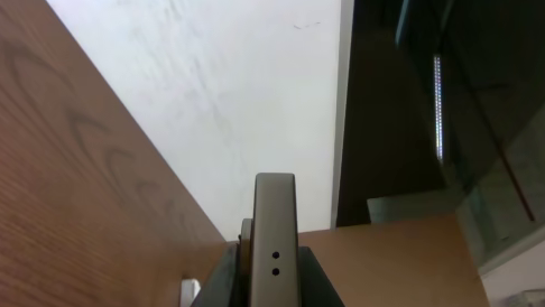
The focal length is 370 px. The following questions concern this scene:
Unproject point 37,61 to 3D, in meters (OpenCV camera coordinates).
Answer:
(-0.262, -0.103, 0.402)

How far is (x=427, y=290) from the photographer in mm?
1043

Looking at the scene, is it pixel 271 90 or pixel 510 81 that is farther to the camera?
pixel 510 81

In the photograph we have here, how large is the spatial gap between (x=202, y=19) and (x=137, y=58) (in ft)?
0.397

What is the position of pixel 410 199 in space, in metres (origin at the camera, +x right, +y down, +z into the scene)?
(0.453, 0.152, 1.191)

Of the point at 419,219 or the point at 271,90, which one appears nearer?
the point at 271,90

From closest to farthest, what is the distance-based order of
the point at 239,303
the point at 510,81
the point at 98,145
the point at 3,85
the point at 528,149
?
the point at 239,303, the point at 3,85, the point at 98,145, the point at 510,81, the point at 528,149

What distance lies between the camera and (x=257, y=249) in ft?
0.264

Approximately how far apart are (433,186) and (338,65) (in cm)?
85.9

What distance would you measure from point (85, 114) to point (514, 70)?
1163mm

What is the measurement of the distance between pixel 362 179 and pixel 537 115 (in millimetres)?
655

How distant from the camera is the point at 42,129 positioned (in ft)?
1.316

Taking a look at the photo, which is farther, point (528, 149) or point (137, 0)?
point (528, 149)

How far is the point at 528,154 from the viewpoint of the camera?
1.385 metres

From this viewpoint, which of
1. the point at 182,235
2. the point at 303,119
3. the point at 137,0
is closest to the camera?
the point at 137,0

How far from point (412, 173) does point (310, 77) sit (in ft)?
2.417

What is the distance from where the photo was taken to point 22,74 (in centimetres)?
37.9

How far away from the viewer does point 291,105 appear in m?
0.645

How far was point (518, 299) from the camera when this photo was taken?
2744mm

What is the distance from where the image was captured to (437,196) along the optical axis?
117.6cm

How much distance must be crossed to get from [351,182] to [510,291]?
229.0 centimetres

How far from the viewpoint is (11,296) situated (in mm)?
341

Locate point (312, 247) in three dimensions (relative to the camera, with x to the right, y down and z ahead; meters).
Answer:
(0.129, 0.302, 1.195)
